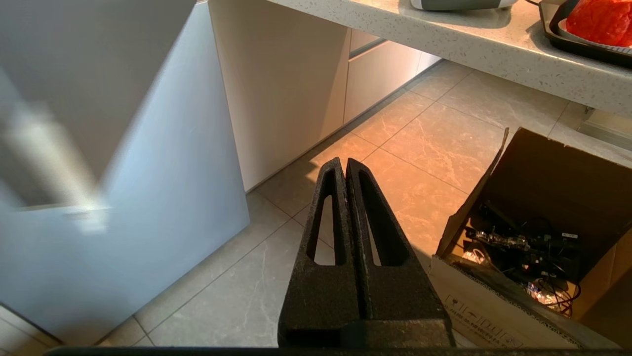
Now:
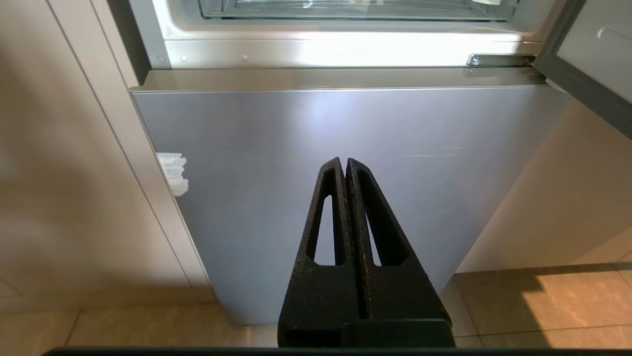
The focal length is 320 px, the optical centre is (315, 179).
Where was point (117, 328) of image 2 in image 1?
out of view
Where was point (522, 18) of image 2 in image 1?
out of view
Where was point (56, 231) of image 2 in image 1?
out of view
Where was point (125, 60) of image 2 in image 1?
out of view
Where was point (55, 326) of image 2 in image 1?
out of view
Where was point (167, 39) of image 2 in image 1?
out of view
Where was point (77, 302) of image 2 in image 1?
out of view
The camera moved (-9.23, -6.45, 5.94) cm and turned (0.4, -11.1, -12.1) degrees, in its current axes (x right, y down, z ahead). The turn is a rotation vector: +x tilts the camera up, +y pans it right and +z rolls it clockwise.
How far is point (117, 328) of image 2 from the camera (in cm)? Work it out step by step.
Match in image 1: out of view, so can't triangulate
Depth by eye ≈ 93.3 cm
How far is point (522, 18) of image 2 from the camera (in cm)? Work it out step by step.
Match in image 1: out of view, so can't triangulate
Depth by eye ≈ 44.2 cm
